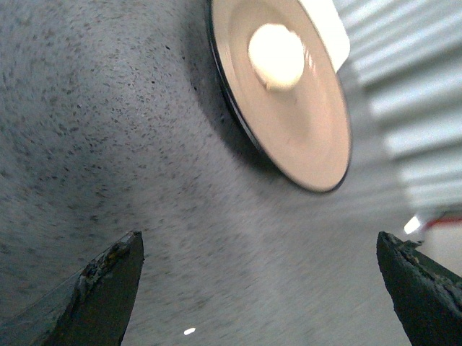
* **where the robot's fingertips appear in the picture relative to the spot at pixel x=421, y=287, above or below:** above
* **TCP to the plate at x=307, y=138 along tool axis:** 223 millimeters
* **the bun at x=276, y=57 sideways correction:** 30 millimeters to the right
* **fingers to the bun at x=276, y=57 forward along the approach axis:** 191 millimeters
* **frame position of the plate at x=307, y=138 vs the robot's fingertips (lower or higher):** higher
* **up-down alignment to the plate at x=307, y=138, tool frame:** 53 millimeters down
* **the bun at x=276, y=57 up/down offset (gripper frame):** 35 millimeters up
